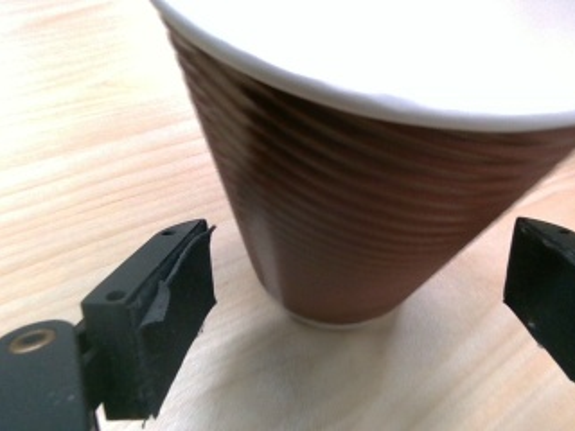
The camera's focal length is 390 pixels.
In this image, the depth of point (142,313) is roughly 7 centimeters.
From the lens, point (159,139) is about 19 centimeters away.
A straight line from point (182,241) to point (103,45) would be 19 centimeters long.
The depth of point (83,185) is 17 centimeters.
Point (182,241) has a depth from the camera of 9 centimeters.
